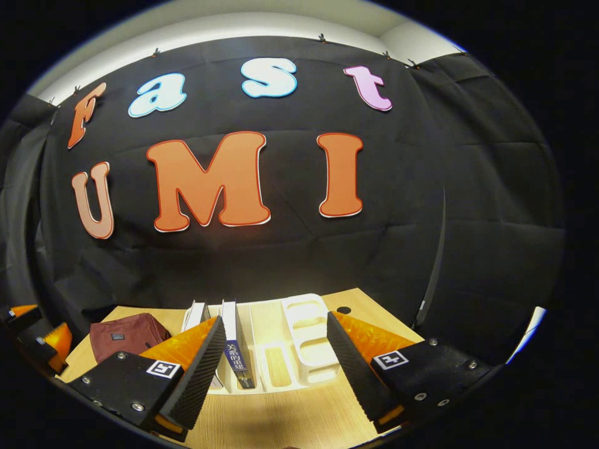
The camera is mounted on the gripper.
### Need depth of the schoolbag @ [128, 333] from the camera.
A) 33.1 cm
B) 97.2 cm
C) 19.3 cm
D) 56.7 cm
A)

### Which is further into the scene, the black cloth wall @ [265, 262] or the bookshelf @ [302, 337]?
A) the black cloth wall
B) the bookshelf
A)

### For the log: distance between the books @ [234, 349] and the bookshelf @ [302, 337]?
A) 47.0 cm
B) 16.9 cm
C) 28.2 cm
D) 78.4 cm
B)

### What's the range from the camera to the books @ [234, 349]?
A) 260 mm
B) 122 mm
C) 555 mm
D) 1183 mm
A)

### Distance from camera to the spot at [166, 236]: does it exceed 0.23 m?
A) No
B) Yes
B)

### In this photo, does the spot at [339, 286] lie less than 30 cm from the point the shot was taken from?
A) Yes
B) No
B)

